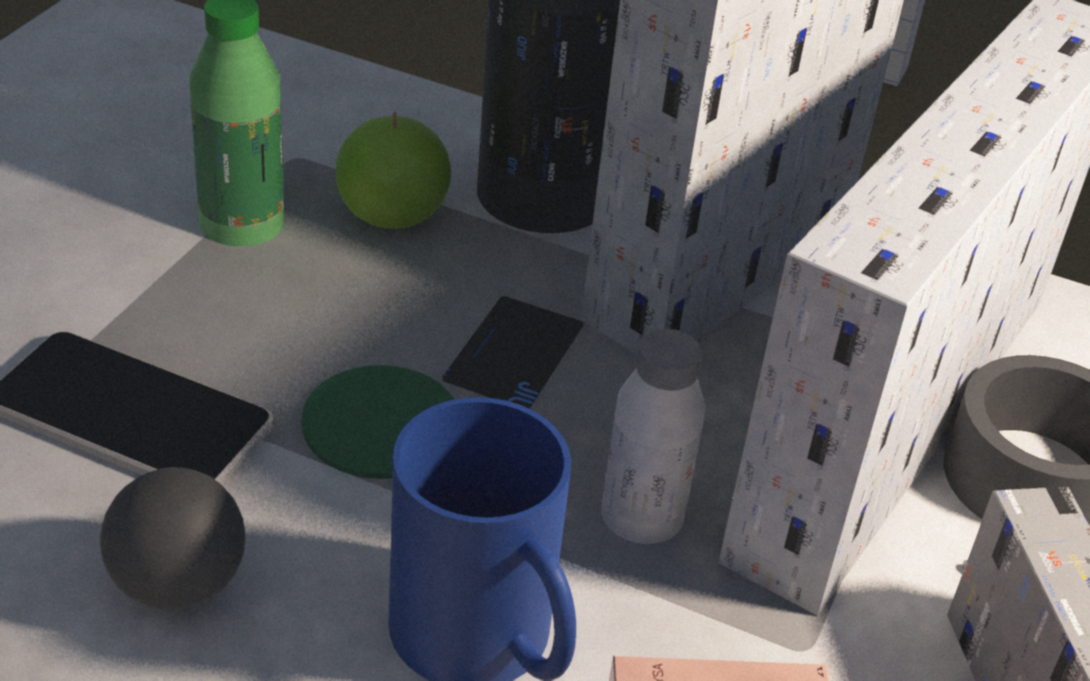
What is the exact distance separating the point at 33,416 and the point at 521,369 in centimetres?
26.6

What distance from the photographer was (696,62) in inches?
31.73

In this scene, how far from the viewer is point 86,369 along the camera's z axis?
34.63 inches

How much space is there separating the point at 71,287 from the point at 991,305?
521 millimetres

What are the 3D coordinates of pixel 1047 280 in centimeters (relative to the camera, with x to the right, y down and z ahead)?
(30.9, -3.7, 99.1)

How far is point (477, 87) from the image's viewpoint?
2.55 meters

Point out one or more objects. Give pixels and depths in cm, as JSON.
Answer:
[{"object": "box", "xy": [909, 304], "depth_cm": 67.1}, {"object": "mug", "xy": [474, 565], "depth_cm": 69.2}]

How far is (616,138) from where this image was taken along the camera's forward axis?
869mm

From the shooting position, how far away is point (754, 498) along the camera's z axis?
780mm

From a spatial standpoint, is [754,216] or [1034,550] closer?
[1034,550]

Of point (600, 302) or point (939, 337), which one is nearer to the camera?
point (939, 337)

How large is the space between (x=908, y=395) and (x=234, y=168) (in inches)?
16.60

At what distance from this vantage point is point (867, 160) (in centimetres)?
247.9

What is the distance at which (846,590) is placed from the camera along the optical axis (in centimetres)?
81.3

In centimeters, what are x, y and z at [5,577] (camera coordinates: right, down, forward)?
(-25.9, 11.4, 77.6)

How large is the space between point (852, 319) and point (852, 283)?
0.02 metres

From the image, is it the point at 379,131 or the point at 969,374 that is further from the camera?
the point at 379,131

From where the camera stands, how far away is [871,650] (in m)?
0.79
